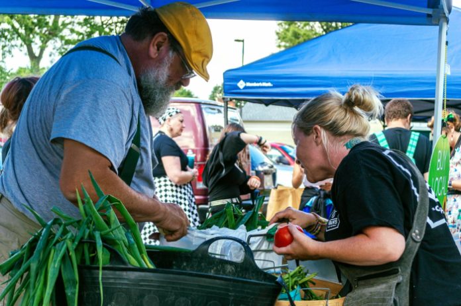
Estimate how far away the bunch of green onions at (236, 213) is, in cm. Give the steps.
Edges: (198, 228), (263, 216)
Real size ≈ 30.8 cm
Apparent size = √((263 − 198)² + (228 − 216)²) = 66 px
Focal length ≈ 590 px
Depth = focal length × real size ÷ apparent size = 590 × 30.8 ÷ 66 = 275.3 cm
